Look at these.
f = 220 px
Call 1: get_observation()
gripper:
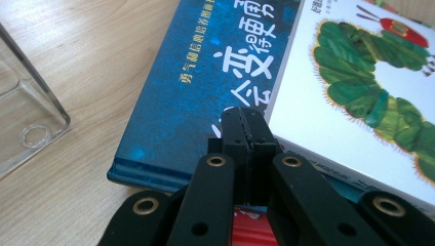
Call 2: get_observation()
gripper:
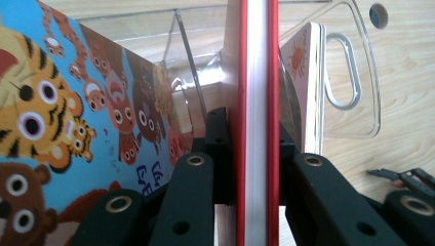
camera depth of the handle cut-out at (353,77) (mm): 218
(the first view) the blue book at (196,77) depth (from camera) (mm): 139
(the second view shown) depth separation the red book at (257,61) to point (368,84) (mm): 133
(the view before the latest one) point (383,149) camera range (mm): 119
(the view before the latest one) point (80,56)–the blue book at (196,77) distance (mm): 95
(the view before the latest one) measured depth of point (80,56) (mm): 164
